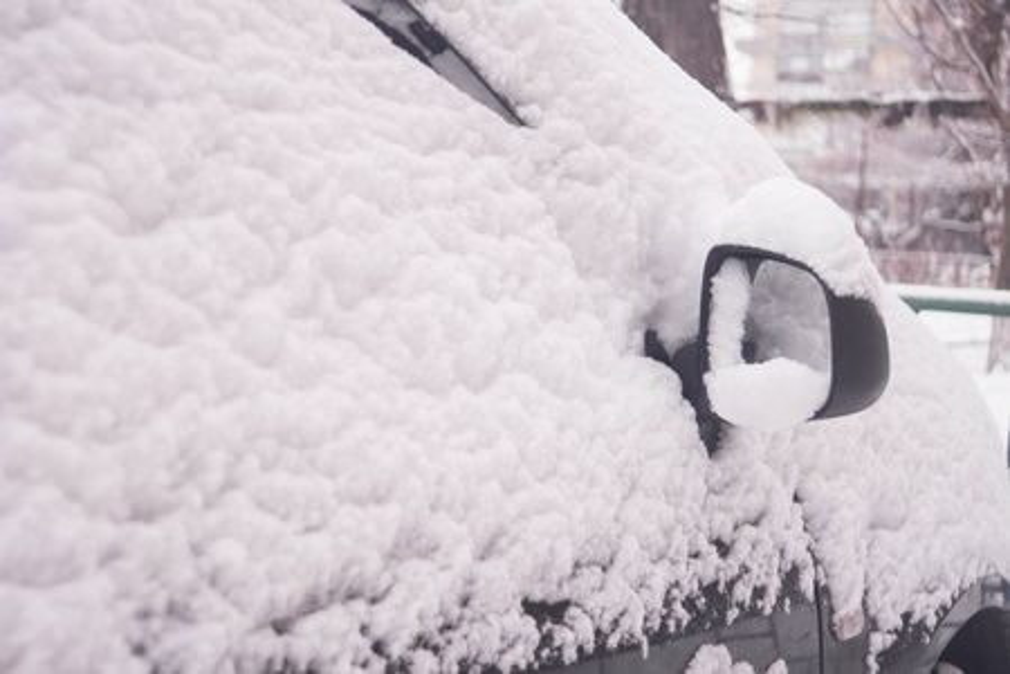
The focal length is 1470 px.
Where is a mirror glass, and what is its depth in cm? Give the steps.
Pixel: (766, 344)
Edges: (764, 261), (770, 430)
Span in the image = √((770 − 764)² + (430 − 261)²) = 169 px
True span ≈ 17.3 cm
Depth = focal length × true span / span in the image = 1470 × 17.3 / 169 = 150.5 cm
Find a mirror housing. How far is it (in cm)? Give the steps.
Pixel: (845, 344)
Edges: (701, 308), (887, 374)
Span in the image = √((887 − 701)² + (374 − 308)²) = 197 px
True span ≈ 19.7 cm
Depth = focal length × true span / span in the image = 1470 × 19.7 / 197 = 147.0 cm
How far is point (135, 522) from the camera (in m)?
1.156
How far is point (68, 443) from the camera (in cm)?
113.4
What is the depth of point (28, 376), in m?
1.128
